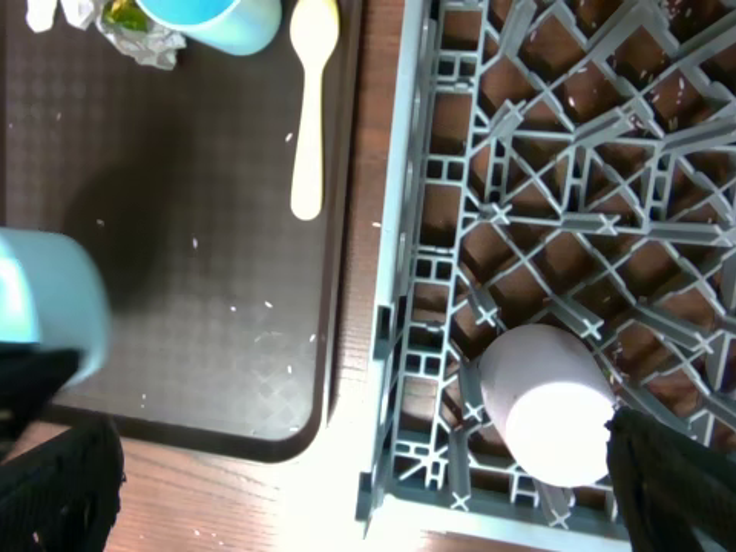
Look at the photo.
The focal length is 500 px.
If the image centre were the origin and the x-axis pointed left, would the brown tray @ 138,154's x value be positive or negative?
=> positive
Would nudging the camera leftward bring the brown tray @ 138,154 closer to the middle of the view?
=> yes
